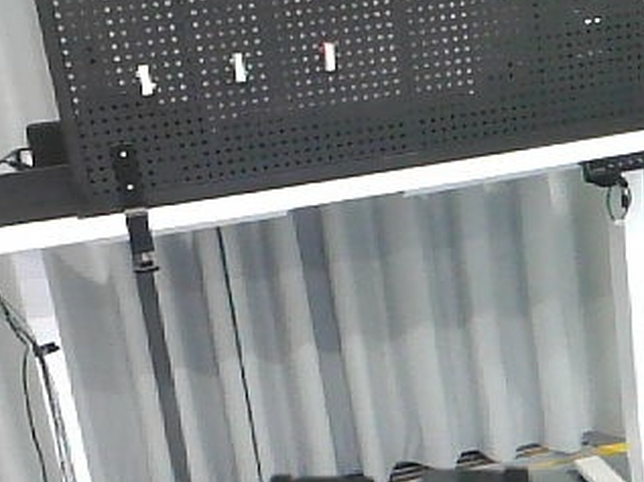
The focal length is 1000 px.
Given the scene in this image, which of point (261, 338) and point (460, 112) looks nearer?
point (460, 112)

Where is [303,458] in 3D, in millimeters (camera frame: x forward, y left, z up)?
(2228, 41, -486)

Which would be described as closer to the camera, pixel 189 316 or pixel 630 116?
pixel 630 116

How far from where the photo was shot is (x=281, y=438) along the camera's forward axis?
2.207m

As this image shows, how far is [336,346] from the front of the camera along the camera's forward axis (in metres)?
2.209

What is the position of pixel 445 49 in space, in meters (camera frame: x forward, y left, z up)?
(1.420, -0.176, 0.270)

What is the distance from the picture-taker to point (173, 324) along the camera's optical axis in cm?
210.7

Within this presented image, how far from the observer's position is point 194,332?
212.5 centimetres

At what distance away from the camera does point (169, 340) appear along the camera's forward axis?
2110mm

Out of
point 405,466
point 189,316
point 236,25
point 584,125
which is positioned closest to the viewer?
point 236,25

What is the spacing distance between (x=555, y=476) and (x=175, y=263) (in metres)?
0.971

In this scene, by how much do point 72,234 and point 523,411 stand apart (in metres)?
1.303

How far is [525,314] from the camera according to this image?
226.9 centimetres

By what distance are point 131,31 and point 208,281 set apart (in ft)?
2.718

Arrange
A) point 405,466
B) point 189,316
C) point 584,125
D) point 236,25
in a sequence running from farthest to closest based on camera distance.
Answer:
point 405,466
point 189,316
point 584,125
point 236,25

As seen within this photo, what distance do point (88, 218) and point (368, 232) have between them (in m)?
0.890

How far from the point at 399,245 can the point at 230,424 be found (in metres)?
0.532

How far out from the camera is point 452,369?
226.9cm

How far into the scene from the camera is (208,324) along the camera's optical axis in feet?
7.002

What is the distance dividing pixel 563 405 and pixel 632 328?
0.525 meters

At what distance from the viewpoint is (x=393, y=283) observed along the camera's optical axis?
7.212ft

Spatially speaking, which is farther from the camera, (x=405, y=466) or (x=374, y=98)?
(x=405, y=466)

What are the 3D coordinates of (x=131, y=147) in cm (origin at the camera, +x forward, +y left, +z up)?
(138.0, 25.5, 12.5)
